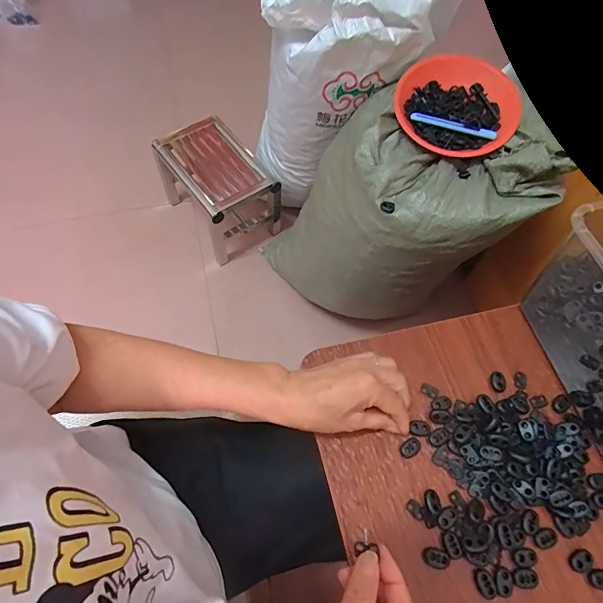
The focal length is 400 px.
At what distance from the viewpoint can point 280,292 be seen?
3.594 ft

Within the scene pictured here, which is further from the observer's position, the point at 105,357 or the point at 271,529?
the point at 271,529

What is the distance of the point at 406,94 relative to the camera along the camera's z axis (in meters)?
0.68

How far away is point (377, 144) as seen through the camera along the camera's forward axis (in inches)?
25.53

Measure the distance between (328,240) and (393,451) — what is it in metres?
0.48

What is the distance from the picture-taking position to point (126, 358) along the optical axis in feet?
1.15

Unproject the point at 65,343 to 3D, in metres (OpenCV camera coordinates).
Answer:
(-0.183, 0.033, 0.312)

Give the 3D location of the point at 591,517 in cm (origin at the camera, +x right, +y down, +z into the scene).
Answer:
(27.1, 20.2, 37.7)

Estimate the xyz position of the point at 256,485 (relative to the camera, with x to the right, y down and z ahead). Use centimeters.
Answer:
(-4.8, 19.7, 43.3)

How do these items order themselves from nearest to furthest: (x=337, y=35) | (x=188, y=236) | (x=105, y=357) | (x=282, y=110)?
(x=105, y=357), (x=337, y=35), (x=282, y=110), (x=188, y=236)

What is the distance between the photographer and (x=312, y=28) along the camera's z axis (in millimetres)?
678

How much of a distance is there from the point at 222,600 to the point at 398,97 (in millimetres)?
718

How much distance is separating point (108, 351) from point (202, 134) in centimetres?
89.0

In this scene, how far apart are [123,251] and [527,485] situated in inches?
50.87

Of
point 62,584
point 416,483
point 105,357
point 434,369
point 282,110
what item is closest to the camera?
point 62,584

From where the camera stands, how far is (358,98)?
0.73m

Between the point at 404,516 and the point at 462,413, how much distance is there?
0.381ft

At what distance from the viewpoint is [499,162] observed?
61.0 cm

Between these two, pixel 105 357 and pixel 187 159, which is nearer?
pixel 105 357

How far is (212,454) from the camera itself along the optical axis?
1.375 feet

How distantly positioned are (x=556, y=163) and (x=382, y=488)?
1.681ft

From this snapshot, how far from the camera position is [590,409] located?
422 mm
